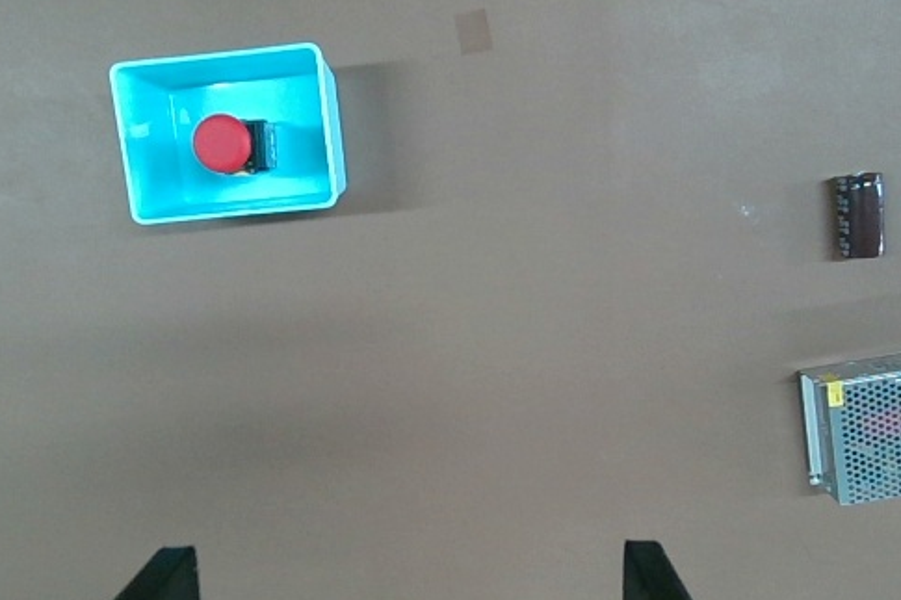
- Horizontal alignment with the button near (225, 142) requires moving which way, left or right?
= left
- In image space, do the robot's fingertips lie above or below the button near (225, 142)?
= below
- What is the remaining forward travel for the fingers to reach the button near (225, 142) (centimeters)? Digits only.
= 32.6
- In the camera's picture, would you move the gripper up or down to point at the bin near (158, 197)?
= up
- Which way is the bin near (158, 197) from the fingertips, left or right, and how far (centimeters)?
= left: 21.0
